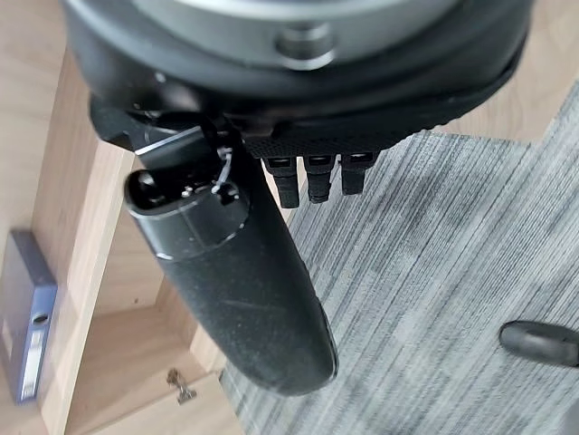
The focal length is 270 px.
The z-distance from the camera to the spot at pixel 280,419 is 76.6 centimeters.
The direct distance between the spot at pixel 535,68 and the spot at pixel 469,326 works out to 47.4 centimeters.
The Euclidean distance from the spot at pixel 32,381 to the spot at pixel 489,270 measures 89.0 centimeters.
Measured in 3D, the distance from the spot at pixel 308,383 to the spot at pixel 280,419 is 84.2 centimeters.
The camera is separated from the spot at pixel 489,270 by 51.1 centimeters.
